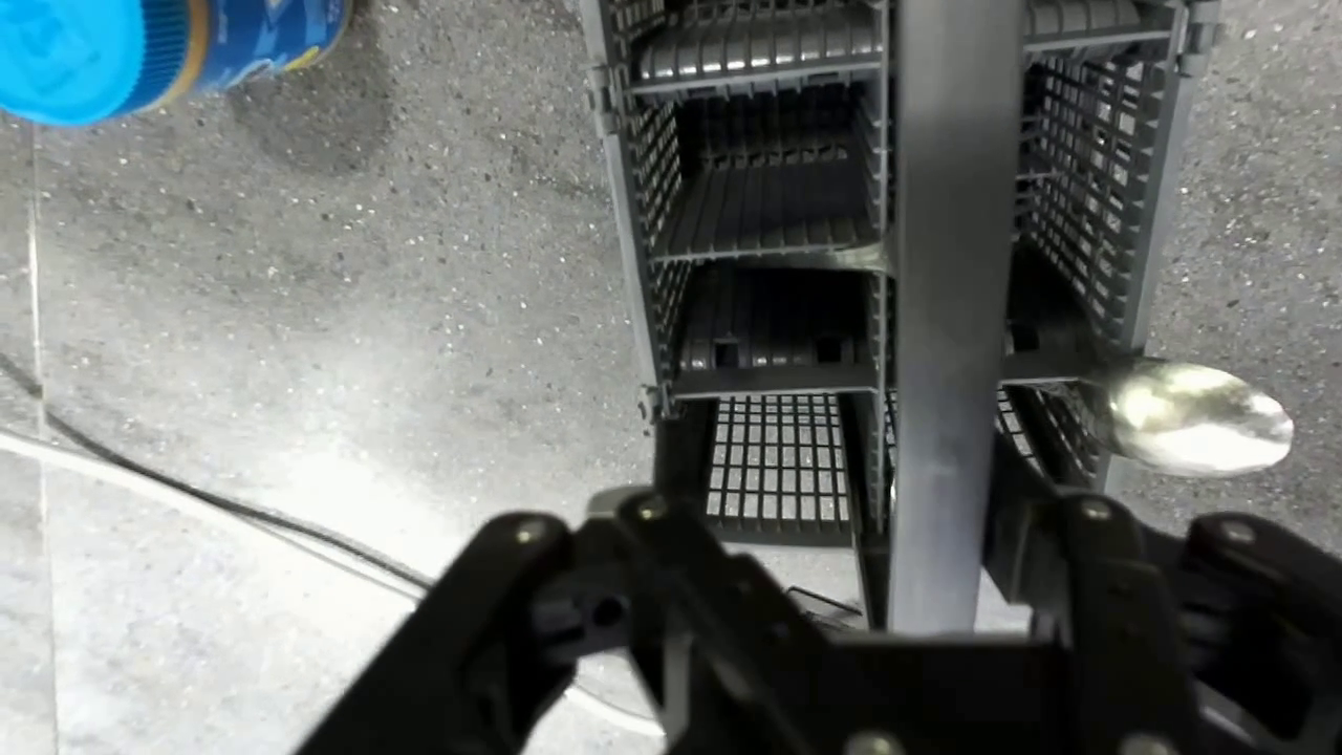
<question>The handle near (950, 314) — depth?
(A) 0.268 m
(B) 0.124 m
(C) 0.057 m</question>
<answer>(B)</answer>
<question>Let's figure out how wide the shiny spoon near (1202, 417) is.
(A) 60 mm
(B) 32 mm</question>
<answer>(B)</answer>
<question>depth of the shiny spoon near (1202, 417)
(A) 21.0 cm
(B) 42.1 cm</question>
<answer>(A)</answer>
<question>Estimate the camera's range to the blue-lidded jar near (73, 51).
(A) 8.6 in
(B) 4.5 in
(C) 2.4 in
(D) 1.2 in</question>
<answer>(A)</answer>
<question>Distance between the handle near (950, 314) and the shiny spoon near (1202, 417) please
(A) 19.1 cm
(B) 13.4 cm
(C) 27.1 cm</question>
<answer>(B)</answer>
